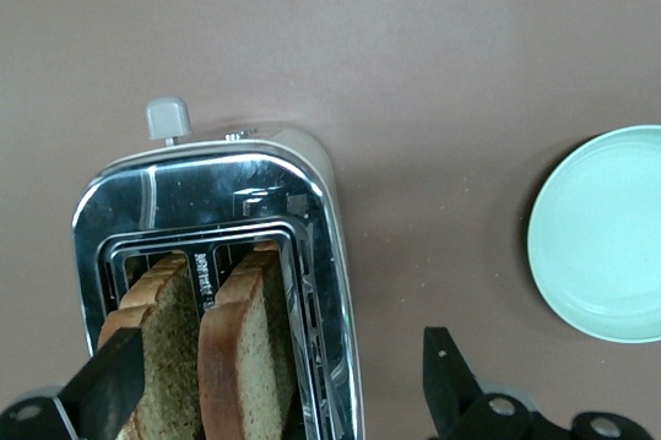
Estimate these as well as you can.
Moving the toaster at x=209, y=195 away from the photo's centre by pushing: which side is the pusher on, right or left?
right
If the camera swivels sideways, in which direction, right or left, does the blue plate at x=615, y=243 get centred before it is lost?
right
